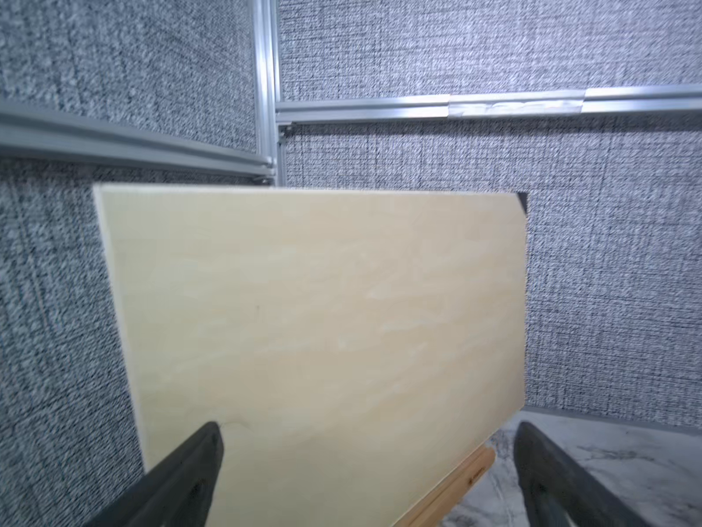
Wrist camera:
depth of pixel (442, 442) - 311 mm
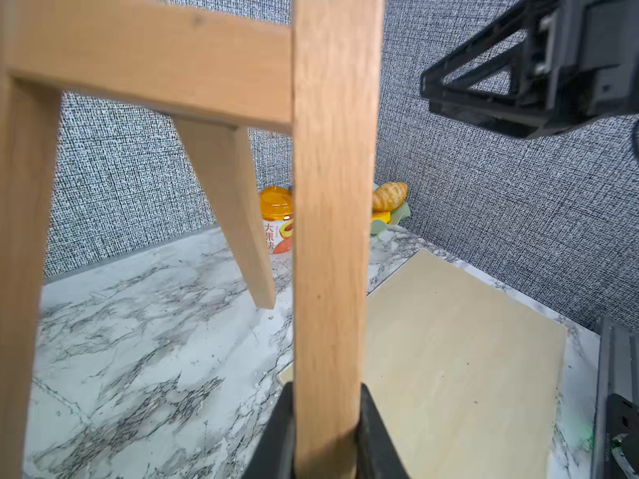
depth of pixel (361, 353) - 64 mm
